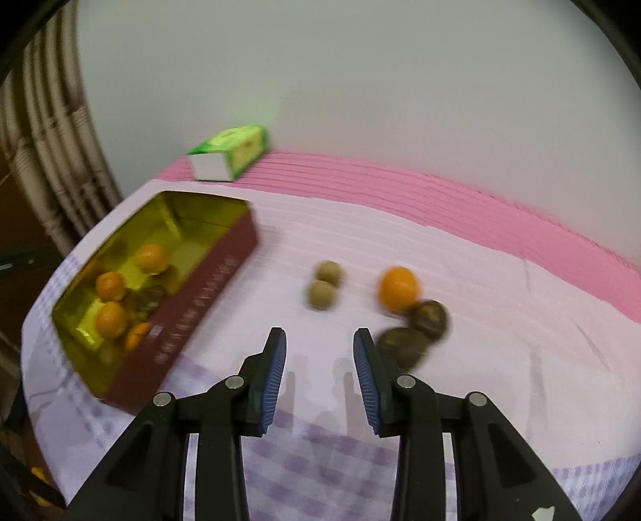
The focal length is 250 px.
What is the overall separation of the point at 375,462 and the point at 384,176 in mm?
371

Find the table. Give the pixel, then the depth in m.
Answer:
(501,321), 0.186 m

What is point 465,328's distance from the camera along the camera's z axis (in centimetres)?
18.8

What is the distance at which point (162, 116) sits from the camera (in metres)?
0.46

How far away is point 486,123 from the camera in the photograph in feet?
0.84

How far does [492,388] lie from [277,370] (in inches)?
6.89

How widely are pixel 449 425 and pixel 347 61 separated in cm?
43.1

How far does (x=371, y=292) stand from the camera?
0.22 metres

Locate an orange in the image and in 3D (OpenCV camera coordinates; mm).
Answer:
(399, 289), at (63, 14, 186)

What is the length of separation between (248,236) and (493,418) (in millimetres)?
241

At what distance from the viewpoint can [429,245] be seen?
0.26 metres

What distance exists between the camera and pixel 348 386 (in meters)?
0.16

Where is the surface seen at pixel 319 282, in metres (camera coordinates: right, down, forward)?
(0.001, 0.009, 0.204)

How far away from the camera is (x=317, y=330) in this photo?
7.73 inches

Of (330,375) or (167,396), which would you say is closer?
(167,396)

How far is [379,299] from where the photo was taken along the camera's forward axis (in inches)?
7.90

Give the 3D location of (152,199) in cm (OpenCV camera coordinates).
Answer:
(-23.0, -10.0, 27.4)

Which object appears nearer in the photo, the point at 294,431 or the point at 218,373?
the point at 294,431

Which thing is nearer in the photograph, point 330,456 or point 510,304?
point 330,456
